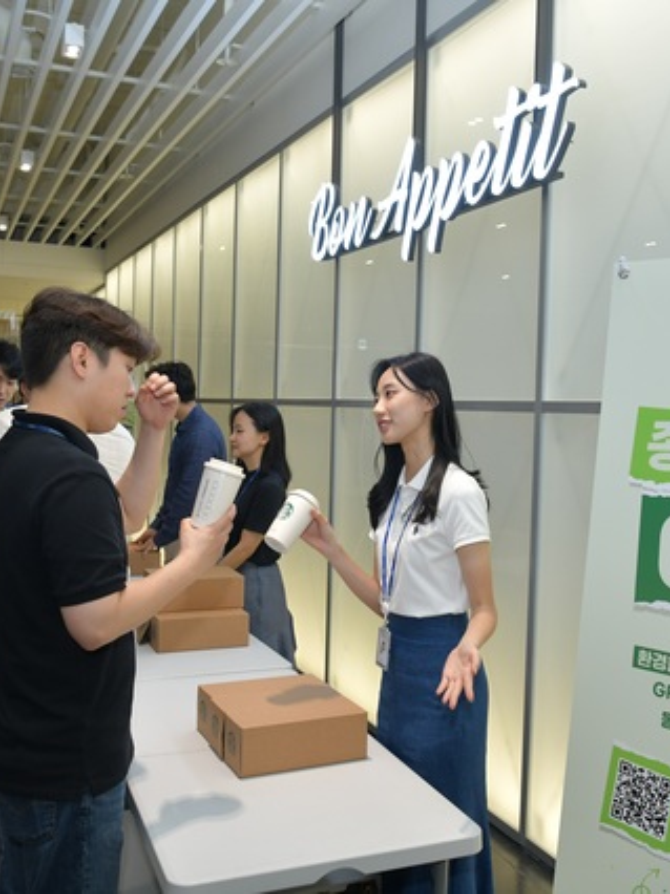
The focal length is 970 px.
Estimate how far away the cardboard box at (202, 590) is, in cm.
331.4
